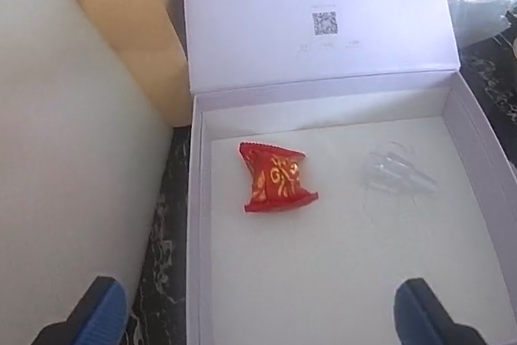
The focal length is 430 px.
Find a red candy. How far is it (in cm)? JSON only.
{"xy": [277, 179], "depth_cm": 31.0}
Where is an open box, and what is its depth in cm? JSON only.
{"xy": [498, 161], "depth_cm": 27.7}
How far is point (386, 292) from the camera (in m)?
0.277
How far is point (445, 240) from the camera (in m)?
0.296
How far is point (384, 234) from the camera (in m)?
0.305
